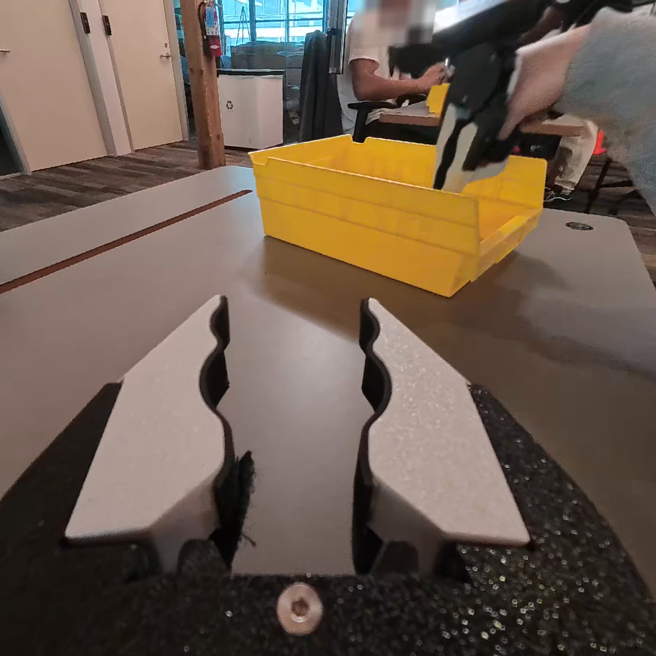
Looking through the camera, pixel column 460, row 361 is about 0.32 m away.
From where the picture was taken, the wooden post at column 195, row 26 is about 3.08 m away.
Pixel column 87, row 3 is at a depth of 3.43 m.
Pixel column 492, row 255 has a depth from the camera of 0.41 m.
Pixel column 570, row 186 is at a depth of 2.93 m.
Checking pixel column 249, row 274 against pixel column 285, row 555, the farther from the camera turns out to be pixel column 249, row 274.
